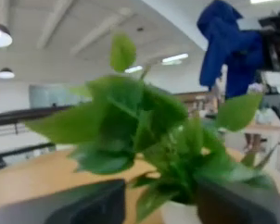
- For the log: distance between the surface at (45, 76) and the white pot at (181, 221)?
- 5.315 metres
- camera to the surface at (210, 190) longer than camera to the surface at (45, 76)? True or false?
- False
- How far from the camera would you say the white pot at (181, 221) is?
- 0.161 metres
